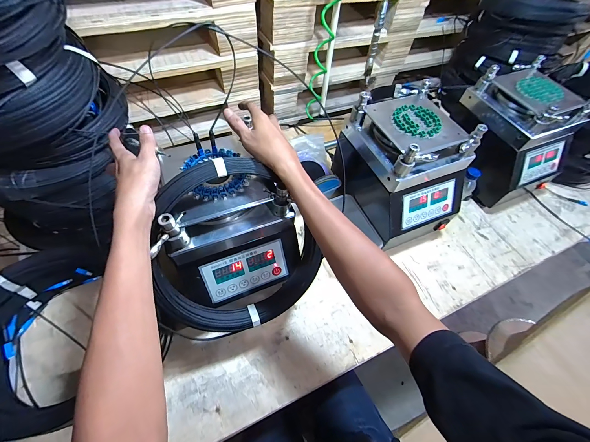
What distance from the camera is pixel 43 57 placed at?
425 millimetres

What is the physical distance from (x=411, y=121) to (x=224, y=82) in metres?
0.596

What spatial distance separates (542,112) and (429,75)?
0.723 meters

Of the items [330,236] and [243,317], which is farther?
[243,317]

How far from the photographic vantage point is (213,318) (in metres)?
0.452

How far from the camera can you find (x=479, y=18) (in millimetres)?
924

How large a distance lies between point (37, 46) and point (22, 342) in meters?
0.544

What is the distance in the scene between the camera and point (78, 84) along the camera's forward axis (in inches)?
18.60

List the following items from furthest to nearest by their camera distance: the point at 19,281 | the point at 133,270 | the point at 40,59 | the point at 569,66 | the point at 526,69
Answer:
the point at 569,66 → the point at 526,69 → the point at 19,281 → the point at 40,59 → the point at 133,270

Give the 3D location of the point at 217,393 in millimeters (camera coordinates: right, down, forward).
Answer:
(-151, 334, 502)

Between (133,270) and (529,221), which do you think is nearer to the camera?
(133,270)

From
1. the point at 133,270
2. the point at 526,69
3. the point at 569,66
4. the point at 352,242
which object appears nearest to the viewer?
the point at 133,270

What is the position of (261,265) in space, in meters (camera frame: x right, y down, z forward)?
(-0.063, 0.084, 0.495)

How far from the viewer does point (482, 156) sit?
0.818 meters

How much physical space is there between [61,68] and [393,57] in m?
1.030

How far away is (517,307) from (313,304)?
1471 millimetres

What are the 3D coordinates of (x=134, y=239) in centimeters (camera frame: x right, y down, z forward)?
(-19.1, 2.2, 31.1)

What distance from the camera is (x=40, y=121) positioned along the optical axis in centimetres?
44.1

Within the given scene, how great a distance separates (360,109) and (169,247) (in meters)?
0.486

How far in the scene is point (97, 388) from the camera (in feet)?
0.796

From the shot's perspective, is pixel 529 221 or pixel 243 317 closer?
pixel 243 317

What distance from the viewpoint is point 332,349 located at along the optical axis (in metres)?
0.562

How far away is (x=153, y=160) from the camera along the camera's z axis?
35.4 centimetres
